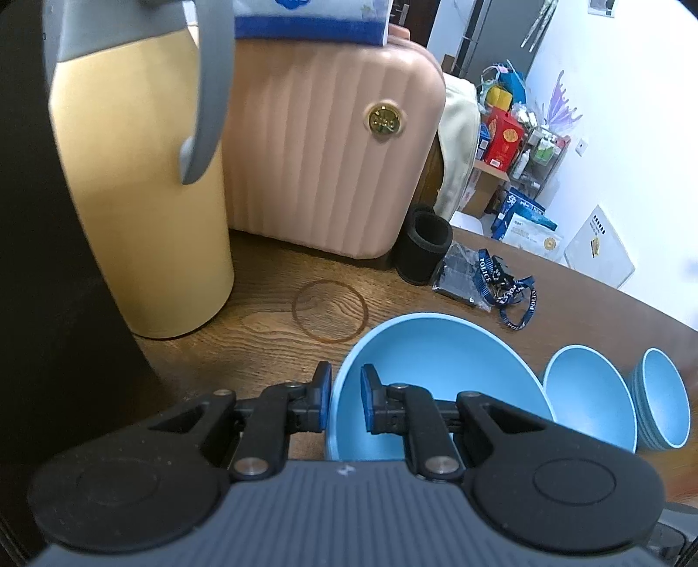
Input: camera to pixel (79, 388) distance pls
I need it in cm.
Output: 14.2 cm, roughly.
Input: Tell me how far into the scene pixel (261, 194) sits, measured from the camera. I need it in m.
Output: About 0.315 m.
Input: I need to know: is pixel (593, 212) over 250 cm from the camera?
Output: no
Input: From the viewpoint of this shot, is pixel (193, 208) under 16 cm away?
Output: no
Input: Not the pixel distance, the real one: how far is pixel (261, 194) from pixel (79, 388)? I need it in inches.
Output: Looks like 9.7 in.
